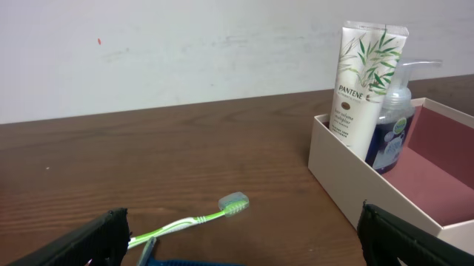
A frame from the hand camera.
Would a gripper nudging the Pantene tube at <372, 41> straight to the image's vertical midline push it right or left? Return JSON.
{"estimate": "left"}
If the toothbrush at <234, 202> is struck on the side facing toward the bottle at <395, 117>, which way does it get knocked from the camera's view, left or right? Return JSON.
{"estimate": "left"}
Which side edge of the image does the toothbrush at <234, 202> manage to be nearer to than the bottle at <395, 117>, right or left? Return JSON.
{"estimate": "left"}
